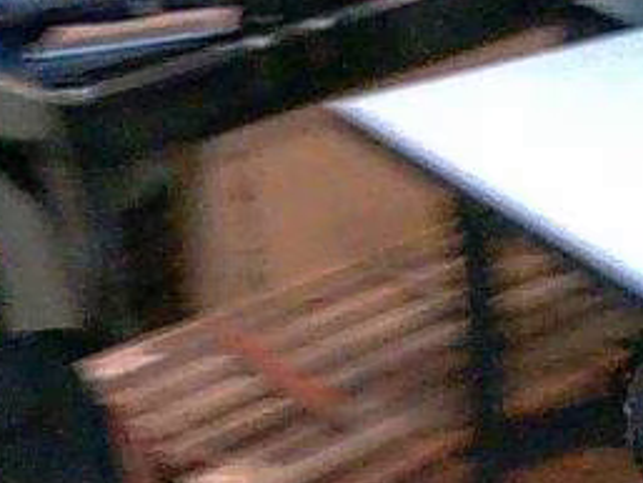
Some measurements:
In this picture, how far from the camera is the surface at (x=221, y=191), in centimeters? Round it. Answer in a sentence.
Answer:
The depth of the surface at (x=221, y=191) is 87 cm.
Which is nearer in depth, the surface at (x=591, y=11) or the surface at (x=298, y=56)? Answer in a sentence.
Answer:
Between the surface at (x=591, y=11) and the surface at (x=298, y=56), the lens is nearest to the surface at (x=298, y=56).
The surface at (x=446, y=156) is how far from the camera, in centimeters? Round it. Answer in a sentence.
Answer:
The surface at (x=446, y=156) is at a depth of 51 cm.
